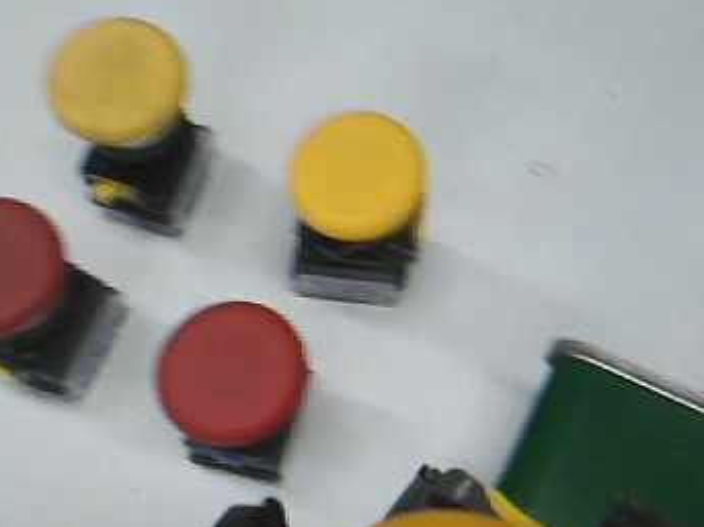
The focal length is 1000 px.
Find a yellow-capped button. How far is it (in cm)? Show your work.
Pixel: (120, 70)
Opposite edges: (50, 80), (185, 80)
Apparent size = 185 - 50 = 135 px
True size ≈ 3.6 cm
Depth = focal length × true size / apparent size = 1000 × 3.6 / 135 = 26.7 cm
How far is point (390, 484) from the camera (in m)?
0.325
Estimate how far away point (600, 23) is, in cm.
37.9
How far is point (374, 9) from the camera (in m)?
0.373
